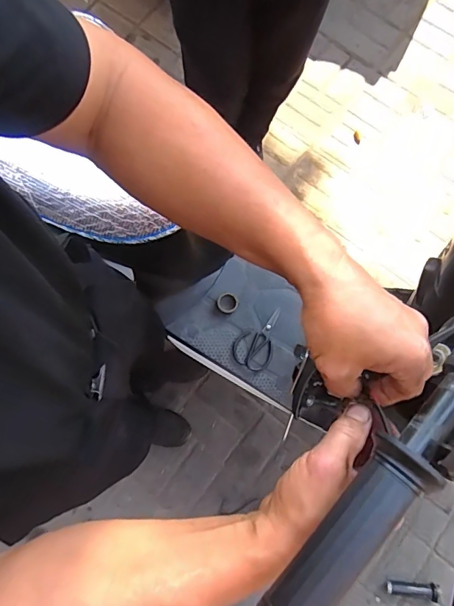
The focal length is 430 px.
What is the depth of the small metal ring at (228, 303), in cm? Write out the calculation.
Edge pixels: (215, 304), (238, 304)
Actual size ≈ 5.3 cm
Size in the image = 238 − 215 = 23 px
Depth = focal length × actual size / size in the image = 430 × 5.3 / 23 = 99.1 cm
